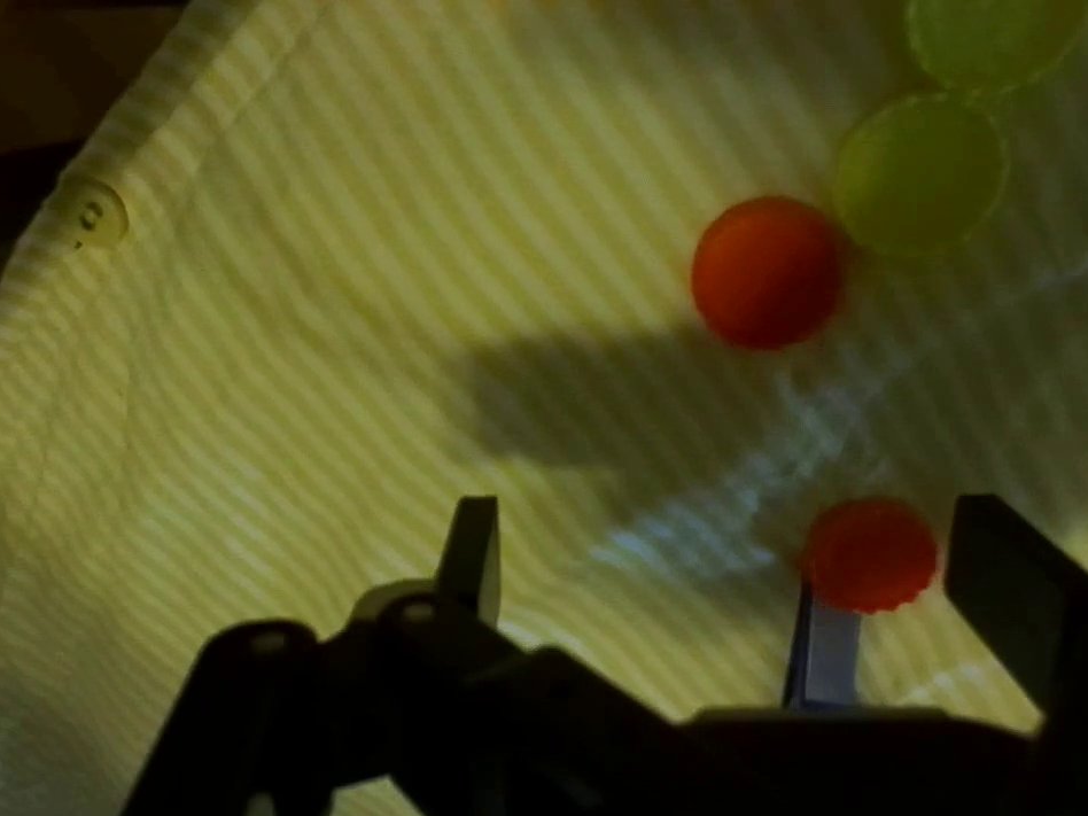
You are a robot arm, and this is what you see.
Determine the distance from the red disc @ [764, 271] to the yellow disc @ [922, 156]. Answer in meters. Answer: It comes to 0.036 m.
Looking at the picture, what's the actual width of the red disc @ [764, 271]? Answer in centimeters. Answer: About 3.1 cm across.
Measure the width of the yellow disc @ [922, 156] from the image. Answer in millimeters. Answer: I'd say 31 mm.
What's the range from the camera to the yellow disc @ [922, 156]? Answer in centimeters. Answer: Approximately 16.2 cm.
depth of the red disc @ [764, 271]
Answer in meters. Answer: Somewhere near 0.177 m.
